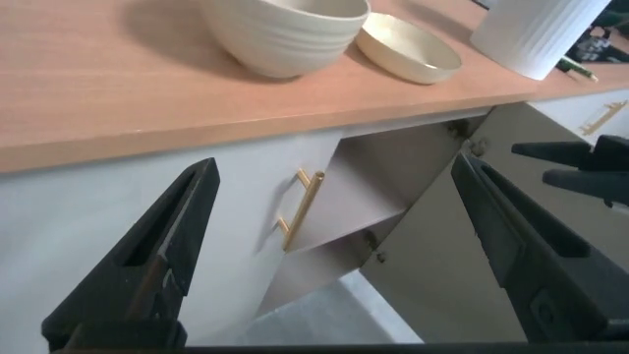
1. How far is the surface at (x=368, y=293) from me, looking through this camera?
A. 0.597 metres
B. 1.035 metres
B. 1.035 metres
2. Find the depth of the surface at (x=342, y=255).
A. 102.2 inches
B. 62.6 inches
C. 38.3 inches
C. 38.3 inches
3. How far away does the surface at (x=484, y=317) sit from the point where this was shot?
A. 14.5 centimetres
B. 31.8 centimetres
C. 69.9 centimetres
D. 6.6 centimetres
C. 69.9 centimetres
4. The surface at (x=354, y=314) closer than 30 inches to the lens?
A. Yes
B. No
B. No
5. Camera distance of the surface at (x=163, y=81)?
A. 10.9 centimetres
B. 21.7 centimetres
B. 21.7 centimetres
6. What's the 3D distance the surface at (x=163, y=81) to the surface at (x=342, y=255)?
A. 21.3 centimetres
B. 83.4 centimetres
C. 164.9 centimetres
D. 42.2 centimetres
B. 83.4 centimetres
